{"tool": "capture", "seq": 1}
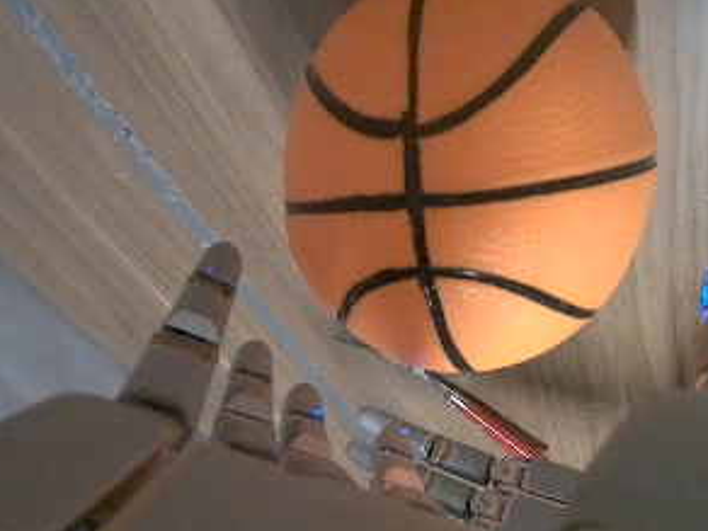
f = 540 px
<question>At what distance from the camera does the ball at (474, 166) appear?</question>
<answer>12.5 centimetres.</answer>
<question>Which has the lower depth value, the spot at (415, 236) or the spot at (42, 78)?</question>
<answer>The spot at (415, 236).</answer>
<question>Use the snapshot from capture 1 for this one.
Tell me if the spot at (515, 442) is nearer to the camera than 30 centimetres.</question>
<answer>No.</answer>
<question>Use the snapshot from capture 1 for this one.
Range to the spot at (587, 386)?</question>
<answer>32.0 centimetres.</answer>
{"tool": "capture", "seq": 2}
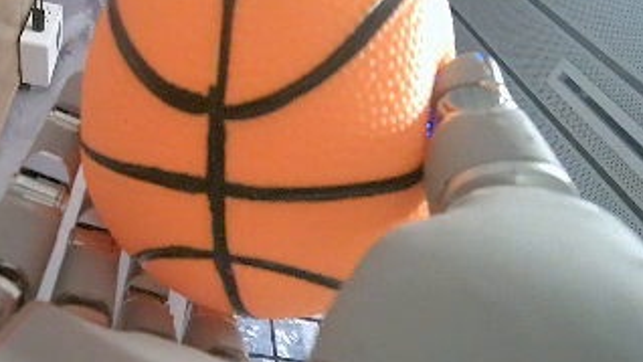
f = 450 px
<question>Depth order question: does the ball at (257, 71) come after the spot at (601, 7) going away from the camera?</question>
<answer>No.</answer>
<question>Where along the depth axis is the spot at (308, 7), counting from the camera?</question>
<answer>9.2 centimetres.</answer>
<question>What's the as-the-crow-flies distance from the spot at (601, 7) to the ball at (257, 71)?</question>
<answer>175.3 centimetres.</answer>
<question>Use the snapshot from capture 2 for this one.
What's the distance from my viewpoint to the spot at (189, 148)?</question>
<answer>9.3 centimetres.</answer>
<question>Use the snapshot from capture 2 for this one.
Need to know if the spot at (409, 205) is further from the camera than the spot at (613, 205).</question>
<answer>No.</answer>
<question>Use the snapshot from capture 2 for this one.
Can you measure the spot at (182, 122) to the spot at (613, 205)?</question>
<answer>153.8 centimetres.</answer>
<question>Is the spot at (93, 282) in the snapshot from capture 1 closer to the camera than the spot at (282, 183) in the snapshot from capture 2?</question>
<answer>No.</answer>
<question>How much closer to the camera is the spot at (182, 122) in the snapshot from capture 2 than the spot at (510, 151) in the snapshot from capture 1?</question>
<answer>3.2 centimetres.</answer>
